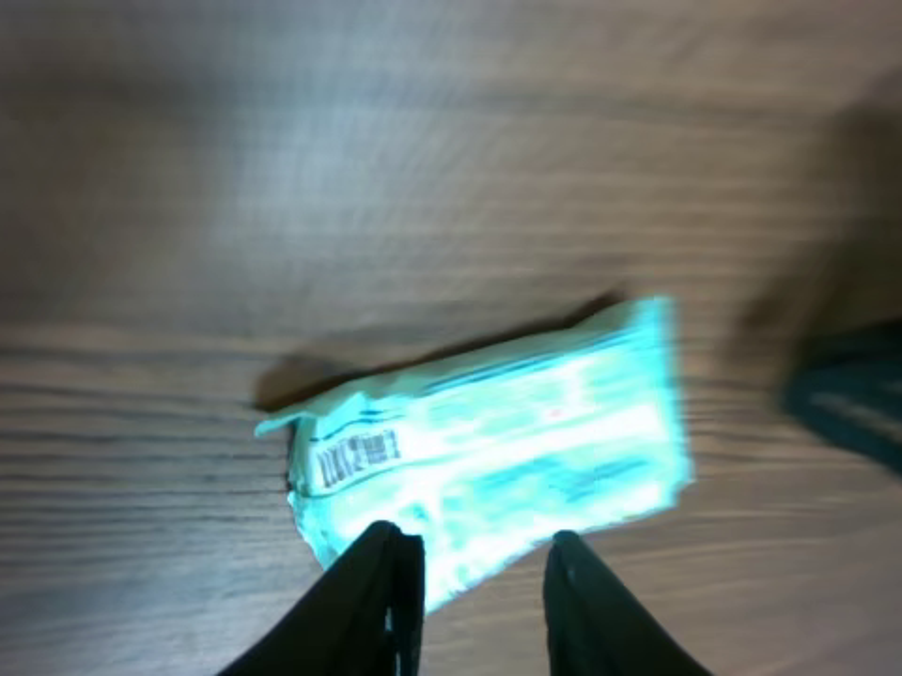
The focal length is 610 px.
Query: Before grasping the printed black barcode, does the gripper need to go left?
Result: yes
Query: how far is the hand from the pale green packet at the finger tips
Roughly is fine.
Result: Around 4 inches to the pale green packet.
Query: how much further forward from fingertips to the printed black barcode
Roughly is fine.
Result: 3 inches more.
